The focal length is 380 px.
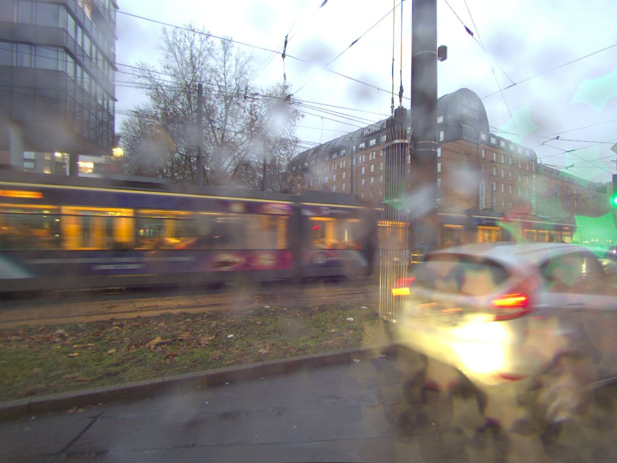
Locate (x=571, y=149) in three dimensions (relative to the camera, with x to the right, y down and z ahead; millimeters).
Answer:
(7395, -2207, 10317)

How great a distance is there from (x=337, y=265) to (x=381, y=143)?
9.26 metres

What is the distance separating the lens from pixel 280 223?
46.2 feet

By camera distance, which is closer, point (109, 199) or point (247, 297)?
point (109, 199)

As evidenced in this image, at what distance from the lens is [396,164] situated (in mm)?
6042

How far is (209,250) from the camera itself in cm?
1260

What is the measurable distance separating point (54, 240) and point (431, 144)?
398 inches

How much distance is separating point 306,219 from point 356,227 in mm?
8208

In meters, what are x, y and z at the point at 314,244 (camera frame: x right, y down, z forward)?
(0.26, 0.46, 14.59)

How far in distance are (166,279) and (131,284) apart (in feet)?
3.17

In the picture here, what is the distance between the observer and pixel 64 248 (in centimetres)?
1070

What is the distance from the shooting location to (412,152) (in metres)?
6.20

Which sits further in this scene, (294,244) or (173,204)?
(294,244)

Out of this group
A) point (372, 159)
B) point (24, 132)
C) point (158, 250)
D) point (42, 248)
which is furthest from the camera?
point (24, 132)

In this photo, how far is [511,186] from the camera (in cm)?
7708

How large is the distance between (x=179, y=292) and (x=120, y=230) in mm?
2435

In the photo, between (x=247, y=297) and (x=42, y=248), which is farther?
(x=247, y=297)

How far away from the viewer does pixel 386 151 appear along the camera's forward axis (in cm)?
615

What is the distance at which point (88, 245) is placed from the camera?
1096 centimetres

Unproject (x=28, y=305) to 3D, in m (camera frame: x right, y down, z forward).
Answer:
(-6.34, 1.62, 8.96)

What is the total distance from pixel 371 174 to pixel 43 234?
365 inches

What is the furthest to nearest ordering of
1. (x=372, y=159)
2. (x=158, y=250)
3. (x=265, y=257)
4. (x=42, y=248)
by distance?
(x=265, y=257) → (x=158, y=250) → (x=42, y=248) → (x=372, y=159)

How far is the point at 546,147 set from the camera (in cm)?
1062
